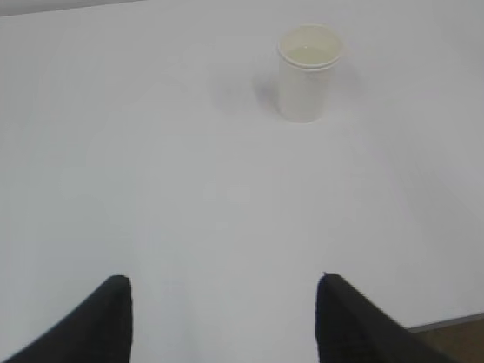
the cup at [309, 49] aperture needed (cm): 5.4
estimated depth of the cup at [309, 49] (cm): 48.1
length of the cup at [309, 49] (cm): 10.5
